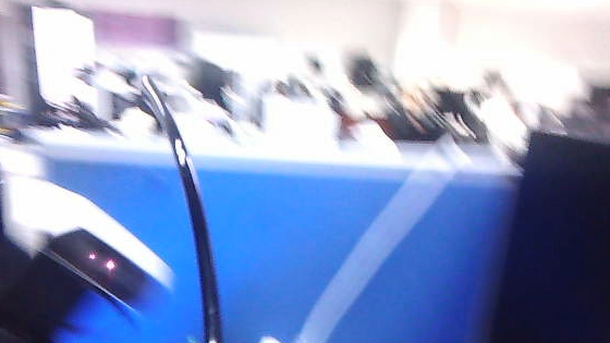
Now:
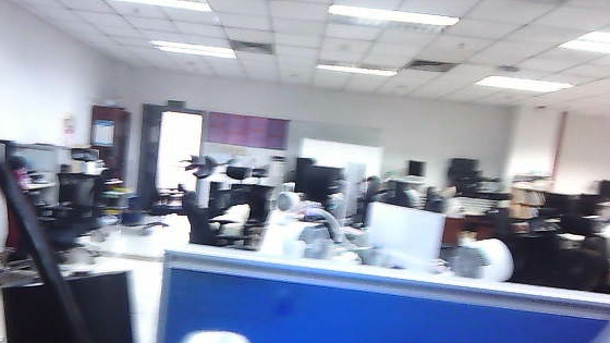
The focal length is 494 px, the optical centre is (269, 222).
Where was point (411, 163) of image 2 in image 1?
[313, 66]
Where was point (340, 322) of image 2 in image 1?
[210, 196]
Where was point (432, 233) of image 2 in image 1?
[326, 128]
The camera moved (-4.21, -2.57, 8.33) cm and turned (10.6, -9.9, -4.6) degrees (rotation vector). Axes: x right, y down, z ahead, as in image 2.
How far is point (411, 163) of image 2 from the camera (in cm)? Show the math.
Match in image 1: (313, 66)
Lens distortion: small
With the camera's turn undone = (313, 66) rotated by (-10.6, 9.9, 4.6) degrees = (407, 166)
Shift in x = 407 − 411 = -4 px, too small to triangulate
Depth by eye ≈ 581.4 cm
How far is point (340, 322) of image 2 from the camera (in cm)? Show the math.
Match in image 1: (210, 196)
Lens distortion: small
With the camera's turn undone = (210, 196) rotated by (-10.6, 9.9, 4.6) degrees = (294, 287)
Shift in x = 294 − 340 = -46 px
Pixels from centre = 294 − 269 = 25 px
Depth = (focal length × move right − pixels from centre × move ahead) ÷ shift = (494 × (-4.21) − 25 × 8.33) ÷ (-46) = (-2079.74 − 208.25) ÷ (-46) = -2287.99 ÷ (-46) = 49.7 cm
